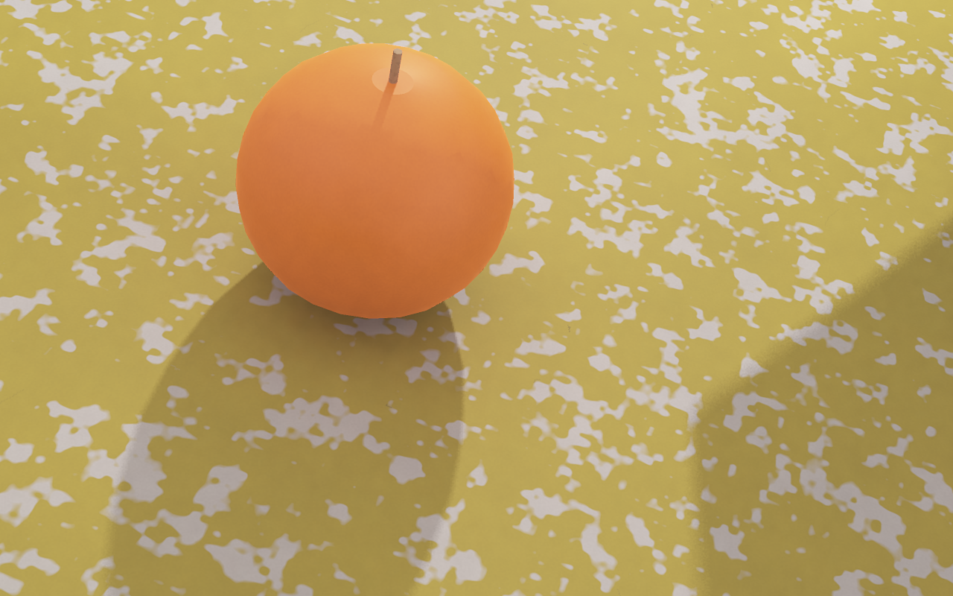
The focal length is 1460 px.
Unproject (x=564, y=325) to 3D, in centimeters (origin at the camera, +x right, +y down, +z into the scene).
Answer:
(2.7, 0.8, 45.4)

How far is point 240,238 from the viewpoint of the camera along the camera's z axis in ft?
1.50

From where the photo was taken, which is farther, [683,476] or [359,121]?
[683,476]

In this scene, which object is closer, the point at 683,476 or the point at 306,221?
the point at 306,221

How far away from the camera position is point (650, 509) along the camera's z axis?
410 mm

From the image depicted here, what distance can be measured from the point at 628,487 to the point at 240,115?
7.36 inches

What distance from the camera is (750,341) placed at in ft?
1.52

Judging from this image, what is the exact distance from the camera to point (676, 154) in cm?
52.2

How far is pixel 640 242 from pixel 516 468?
0.357ft

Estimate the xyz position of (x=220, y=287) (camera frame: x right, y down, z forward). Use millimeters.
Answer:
(-77, -3, 440)

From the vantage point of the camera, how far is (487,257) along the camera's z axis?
0.42 meters

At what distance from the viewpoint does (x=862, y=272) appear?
49.6cm

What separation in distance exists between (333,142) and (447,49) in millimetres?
161

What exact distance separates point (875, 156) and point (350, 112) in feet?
0.77

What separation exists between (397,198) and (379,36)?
0.545ft

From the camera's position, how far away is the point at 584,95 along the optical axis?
53.6 cm

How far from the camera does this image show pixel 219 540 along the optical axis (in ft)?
1.24

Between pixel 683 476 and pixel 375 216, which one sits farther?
pixel 683 476

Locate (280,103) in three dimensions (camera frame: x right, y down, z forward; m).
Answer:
(-0.054, -0.054, 0.404)

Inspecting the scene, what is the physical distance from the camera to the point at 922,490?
0.43 m
